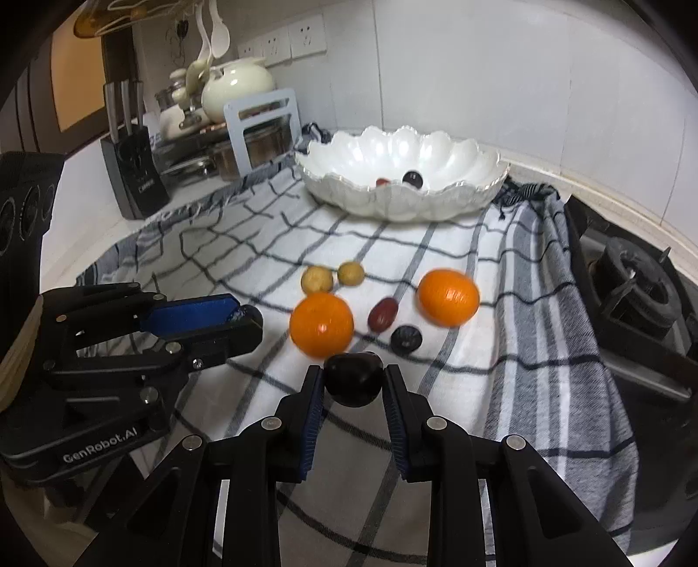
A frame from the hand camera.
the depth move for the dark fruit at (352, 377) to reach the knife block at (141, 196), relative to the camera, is farther
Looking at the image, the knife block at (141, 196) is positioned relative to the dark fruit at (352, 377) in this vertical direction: up.
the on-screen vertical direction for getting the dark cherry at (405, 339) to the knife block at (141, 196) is up
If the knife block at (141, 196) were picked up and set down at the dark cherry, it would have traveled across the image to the right.
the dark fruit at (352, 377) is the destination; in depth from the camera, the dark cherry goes closer
